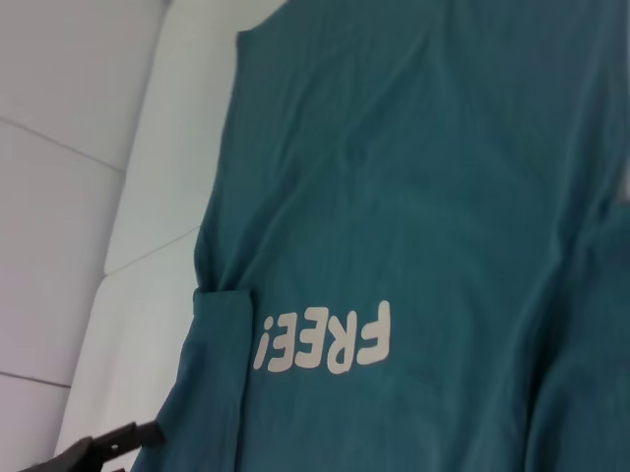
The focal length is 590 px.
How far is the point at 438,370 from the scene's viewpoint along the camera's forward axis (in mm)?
392

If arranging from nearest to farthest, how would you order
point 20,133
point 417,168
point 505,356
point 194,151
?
point 505,356
point 417,168
point 194,151
point 20,133

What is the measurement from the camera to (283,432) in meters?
0.502

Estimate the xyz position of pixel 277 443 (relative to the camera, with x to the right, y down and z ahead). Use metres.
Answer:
(-0.037, 0.173, 0.505)

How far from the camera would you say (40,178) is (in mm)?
1057

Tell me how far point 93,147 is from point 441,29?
0.818 m

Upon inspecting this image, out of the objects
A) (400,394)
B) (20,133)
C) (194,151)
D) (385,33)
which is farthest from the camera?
(20,133)

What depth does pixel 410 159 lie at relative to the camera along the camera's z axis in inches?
19.43

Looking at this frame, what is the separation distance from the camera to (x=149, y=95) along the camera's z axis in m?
1.173

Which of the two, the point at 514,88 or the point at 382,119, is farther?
the point at 382,119

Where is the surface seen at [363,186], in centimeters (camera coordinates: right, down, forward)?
(3.8, -4.7, 52.9)

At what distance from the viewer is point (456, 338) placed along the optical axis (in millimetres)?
392

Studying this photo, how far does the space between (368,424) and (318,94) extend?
0.366 m

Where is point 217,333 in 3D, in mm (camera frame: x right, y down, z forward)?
(-109, 100, 628)

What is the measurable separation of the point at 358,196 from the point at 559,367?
9.90 inches

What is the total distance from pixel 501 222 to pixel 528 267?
43mm

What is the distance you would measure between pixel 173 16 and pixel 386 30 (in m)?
0.786

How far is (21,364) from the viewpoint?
961mm

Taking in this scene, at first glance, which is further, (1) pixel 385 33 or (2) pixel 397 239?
(1) pixel 385 33

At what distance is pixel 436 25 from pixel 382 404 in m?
0.330

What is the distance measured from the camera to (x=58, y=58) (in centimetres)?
112.7

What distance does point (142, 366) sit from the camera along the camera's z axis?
0.784m

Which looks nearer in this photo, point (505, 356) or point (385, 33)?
point (505, 356)
